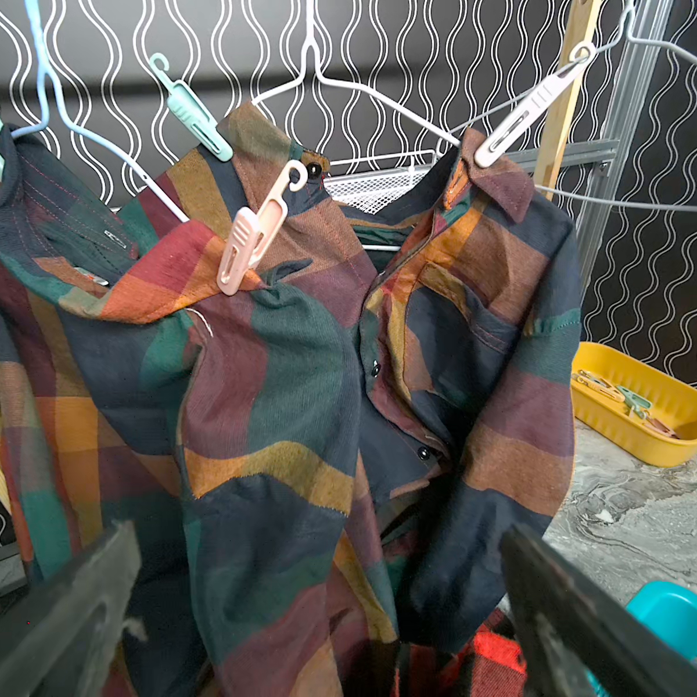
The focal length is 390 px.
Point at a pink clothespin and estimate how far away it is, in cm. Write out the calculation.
Location: (255, 228)
Endpoints: (219, 287), (294, 160)
Size in the image = sqrt((294 - 219)**2 + (287 - 160)**2) = 147 px
Actual size ~ 7.3 cm
Distance = focal length * actual size / size in the image = 390 * 7.3 / 147 = 19.4 cm
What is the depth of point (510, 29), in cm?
57.3
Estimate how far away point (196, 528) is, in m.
0.239
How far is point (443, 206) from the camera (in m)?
0.266
